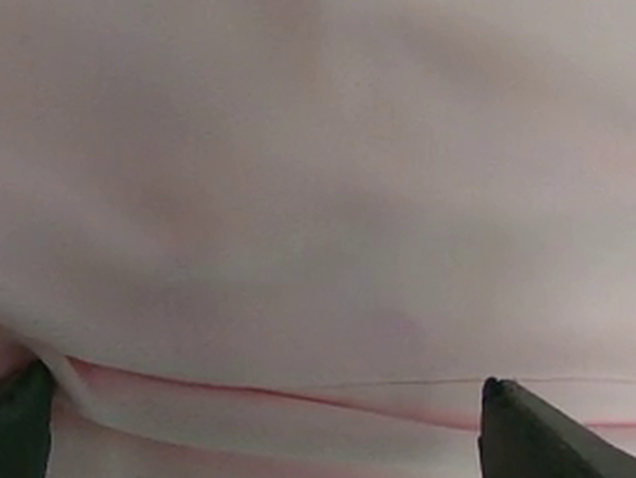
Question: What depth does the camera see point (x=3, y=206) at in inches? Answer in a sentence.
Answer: The camera's distance to point (x=3, y=206) comes out to 5.6 in.

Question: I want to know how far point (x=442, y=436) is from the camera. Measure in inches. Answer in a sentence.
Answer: Point (x=442, y=436) appears at a camera distance of 7.6 in.

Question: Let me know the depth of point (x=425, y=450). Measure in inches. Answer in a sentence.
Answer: From where the picture was taken, point (x=425, y=450) is about 7.6 in away.

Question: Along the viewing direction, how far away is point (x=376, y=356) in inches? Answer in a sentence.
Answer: The range from the camera to point (x=376, y=356) is 7.2 in.

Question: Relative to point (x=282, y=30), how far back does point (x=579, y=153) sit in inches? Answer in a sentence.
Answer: Taking point (x=282, y=30) as the reference, point (x=579, y=153) is farther away by 1.3 in.

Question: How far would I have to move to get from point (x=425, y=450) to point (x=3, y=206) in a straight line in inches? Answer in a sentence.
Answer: distance from point (x=425, y=450) to point (x=3, y=206) is roughly 4.1 in

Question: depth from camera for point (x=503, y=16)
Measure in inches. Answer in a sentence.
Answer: Point (x=503, y=16) appears at a camera distance of 6.9 in.

